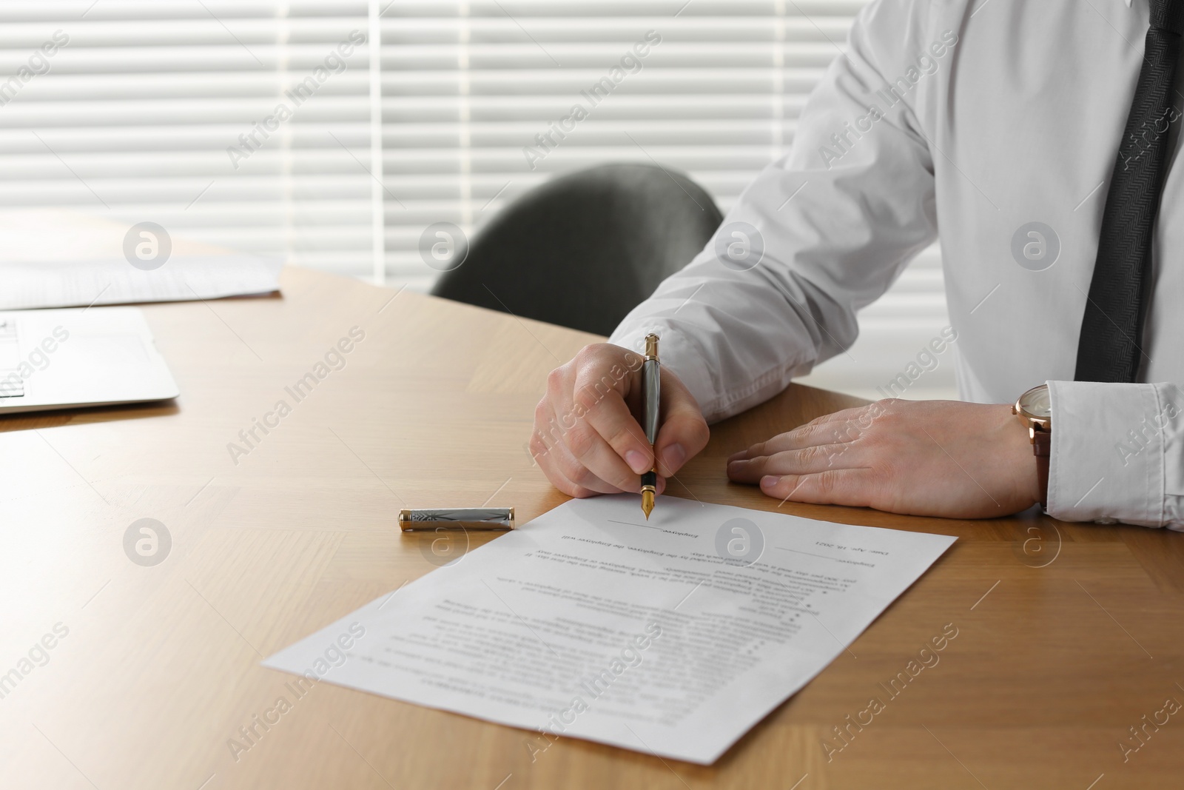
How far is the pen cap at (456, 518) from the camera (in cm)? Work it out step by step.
Edges: (398, 519), (514, 518)
Physical size ≈ 8.9 cm
Apparent size = √((514 − 398)² + (519 − 518)²) = 116 px
Focal length ≈ 960 px
Depth = focal length × physical size / apparent size = 960 × 8.9 / 116 = 73.7 cm
